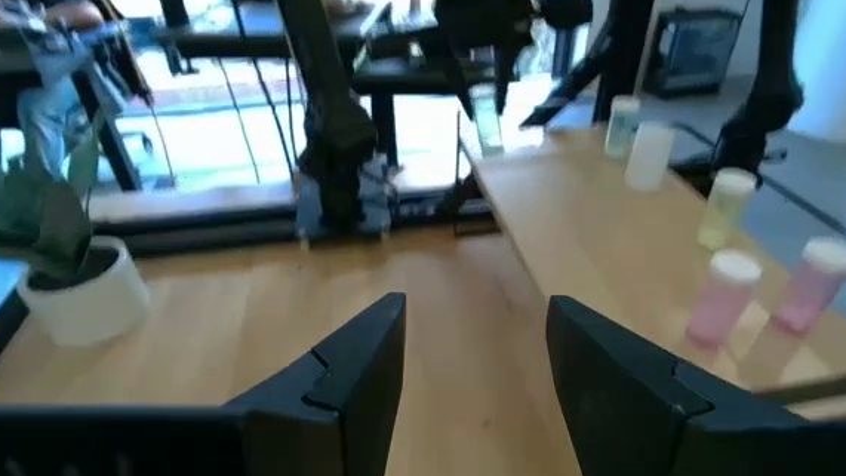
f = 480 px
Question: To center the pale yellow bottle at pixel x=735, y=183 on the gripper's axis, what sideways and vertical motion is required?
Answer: It's 21.4 cm right and 3.0 cm down.

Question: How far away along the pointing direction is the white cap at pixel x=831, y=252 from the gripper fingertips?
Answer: Something like 17.3 cm.

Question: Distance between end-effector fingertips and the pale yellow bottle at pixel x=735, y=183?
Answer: My estimate: 33.3 cm.

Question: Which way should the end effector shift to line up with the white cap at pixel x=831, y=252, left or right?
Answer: Right, judging by the image.

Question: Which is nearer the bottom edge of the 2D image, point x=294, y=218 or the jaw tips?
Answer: The jaw tips are closer to the bottom edge than point x=294, y=218.

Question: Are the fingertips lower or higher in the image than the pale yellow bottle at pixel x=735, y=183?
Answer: In the image, the fingertips appear lower than the pale yellow bottle at pixel x=735, y=183.

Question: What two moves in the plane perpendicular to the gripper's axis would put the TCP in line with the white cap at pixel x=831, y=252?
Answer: Shift 23.1 cm right and 5.4 cm down.

